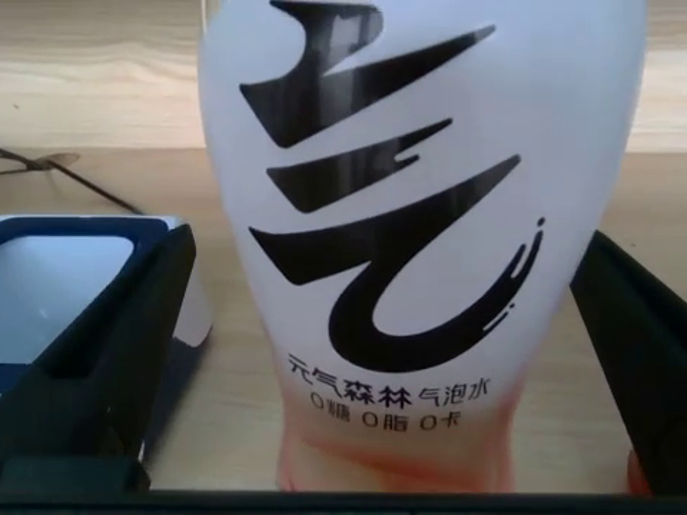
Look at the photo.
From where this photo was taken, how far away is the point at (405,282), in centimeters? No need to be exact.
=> About 7 centimeters
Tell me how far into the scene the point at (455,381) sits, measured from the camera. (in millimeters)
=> About 78 millimeters
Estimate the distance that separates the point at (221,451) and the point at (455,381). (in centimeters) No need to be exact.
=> About 14 centimeters
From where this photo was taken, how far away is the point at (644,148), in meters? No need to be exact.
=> About 0.40 meters
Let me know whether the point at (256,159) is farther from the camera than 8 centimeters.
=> No
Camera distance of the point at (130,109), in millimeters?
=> About 448 millimeters
